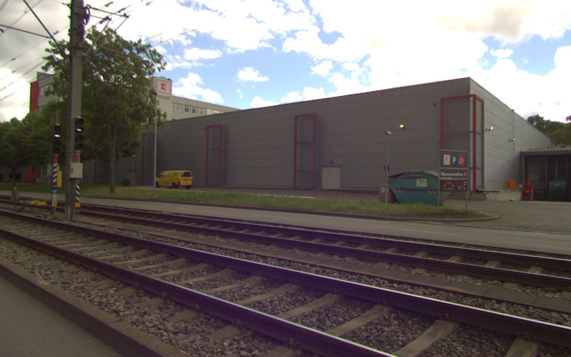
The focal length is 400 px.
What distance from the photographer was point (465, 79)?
3103 centimetres

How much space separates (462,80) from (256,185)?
24.3 meters

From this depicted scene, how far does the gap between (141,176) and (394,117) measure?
4065cm

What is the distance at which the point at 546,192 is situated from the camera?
48.2m

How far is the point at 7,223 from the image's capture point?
44.1ft

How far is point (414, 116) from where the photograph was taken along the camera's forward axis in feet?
111

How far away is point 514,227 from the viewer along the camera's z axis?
47.2ft

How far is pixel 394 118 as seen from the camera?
3491 centimetres

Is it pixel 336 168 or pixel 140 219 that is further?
pixel 336 168

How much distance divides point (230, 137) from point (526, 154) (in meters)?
36.6

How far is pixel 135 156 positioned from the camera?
2204 inches

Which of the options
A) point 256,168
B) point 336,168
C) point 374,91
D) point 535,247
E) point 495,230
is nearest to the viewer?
point 535,247

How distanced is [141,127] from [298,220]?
29.8m

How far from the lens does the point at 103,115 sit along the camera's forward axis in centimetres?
3657

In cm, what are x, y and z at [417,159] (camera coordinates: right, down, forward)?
(1130, -156, 3358)

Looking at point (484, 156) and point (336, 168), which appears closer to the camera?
point (484, 156)

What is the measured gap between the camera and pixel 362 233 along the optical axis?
11.3 metres

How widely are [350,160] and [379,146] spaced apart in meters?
3.25

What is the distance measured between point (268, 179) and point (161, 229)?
3341cm

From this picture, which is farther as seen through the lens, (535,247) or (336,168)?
(336,168)

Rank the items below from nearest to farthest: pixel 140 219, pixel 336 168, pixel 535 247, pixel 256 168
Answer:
pixel 535 247 → pixel 140 219 → pixel 336 168 → pixel 256 168

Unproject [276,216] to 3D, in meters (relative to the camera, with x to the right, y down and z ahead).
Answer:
(-0.38, 1.65, 17.70)

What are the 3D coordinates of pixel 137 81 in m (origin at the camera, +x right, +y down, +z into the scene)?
(-14.56, -9.29, 39.59)
